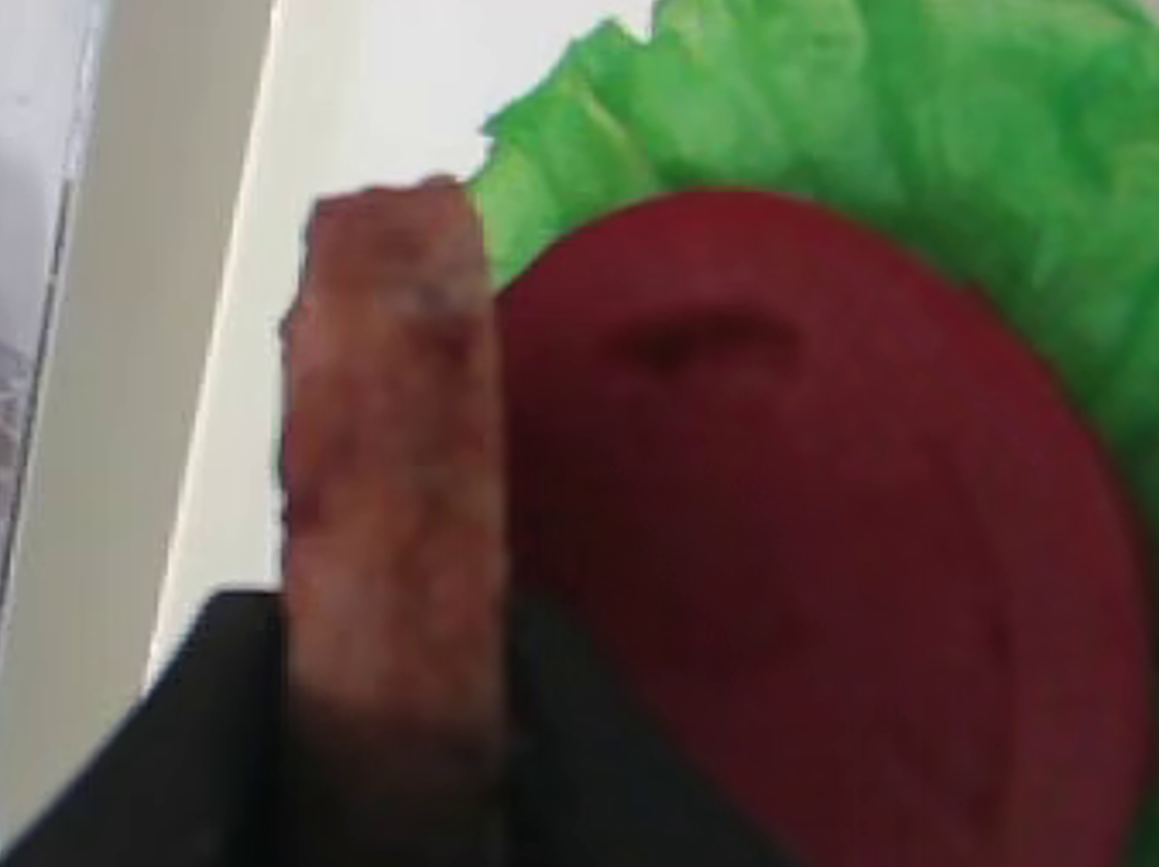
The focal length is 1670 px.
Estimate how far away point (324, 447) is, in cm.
10.1
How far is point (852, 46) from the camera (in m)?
0.155
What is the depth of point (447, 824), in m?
0.097
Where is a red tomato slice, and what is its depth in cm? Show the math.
Pixel: (810, 495)
Edge pixels: (555, 248), (1129, 822)
Size in pixels = sqrt((1129 - 555)^2 + (822 - 248)^2) = 812 px
Physical size ≈ 7.3 cm
Depth = focal length * physical size / size in pixels = 1670 * 7.3 / 812 = 15.0 cm
